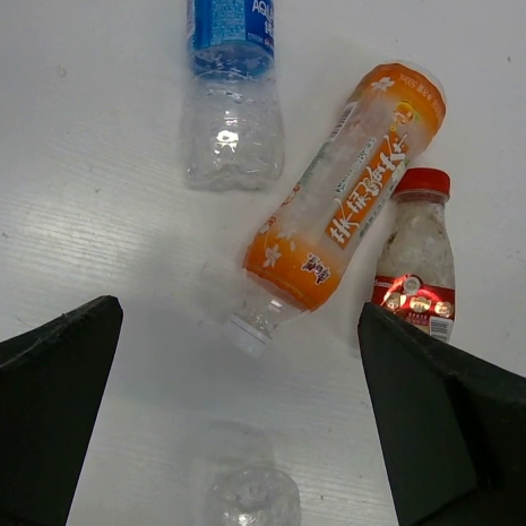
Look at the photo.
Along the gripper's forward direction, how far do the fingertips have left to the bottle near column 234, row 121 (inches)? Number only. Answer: 6.6
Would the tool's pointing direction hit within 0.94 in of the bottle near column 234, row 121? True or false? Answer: False
